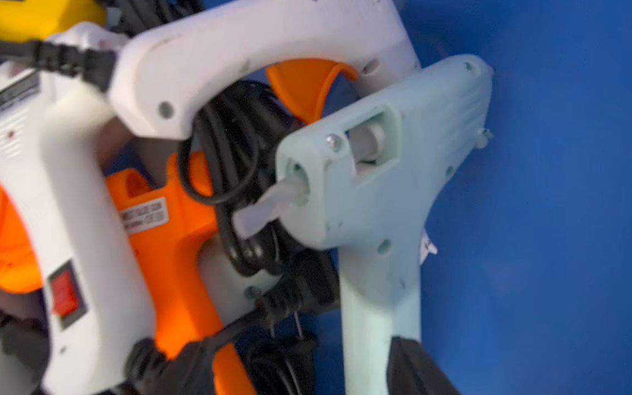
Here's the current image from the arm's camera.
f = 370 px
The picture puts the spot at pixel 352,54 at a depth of 123mm.
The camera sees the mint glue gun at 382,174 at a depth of 108mm.
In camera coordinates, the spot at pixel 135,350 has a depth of 101mm.
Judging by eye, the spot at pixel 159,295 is 118mm from the camera.
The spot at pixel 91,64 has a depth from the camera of 93mm.
